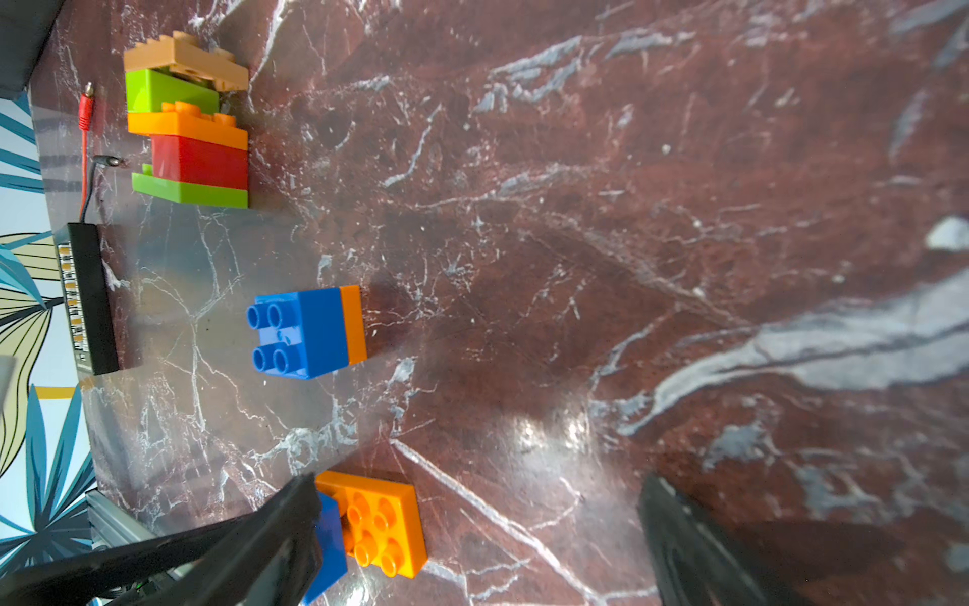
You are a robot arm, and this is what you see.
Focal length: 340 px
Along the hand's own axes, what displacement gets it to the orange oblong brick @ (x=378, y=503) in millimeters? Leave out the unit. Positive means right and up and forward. [-43, -52, 32]
